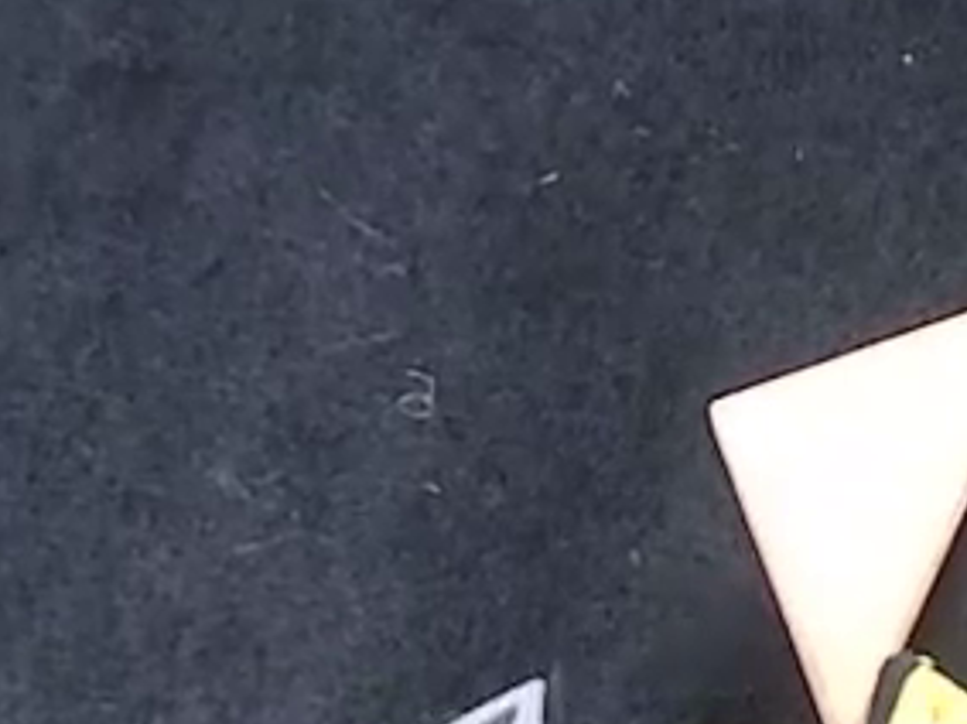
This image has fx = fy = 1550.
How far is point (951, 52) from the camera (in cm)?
15.3
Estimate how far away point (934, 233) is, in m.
0.152
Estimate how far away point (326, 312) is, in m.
0.152
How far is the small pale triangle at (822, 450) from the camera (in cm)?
14.7
